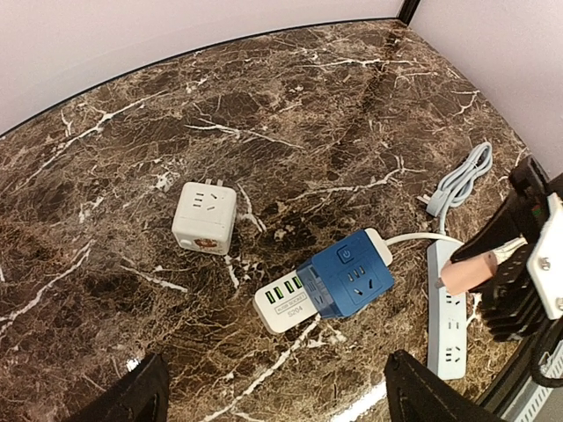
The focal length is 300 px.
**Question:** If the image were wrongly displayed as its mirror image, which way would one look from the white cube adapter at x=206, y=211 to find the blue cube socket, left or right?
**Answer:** Left.

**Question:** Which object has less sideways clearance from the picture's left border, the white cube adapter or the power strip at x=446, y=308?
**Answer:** The white cube adapter.

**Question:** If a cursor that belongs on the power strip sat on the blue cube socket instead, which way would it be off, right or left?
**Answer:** Left.

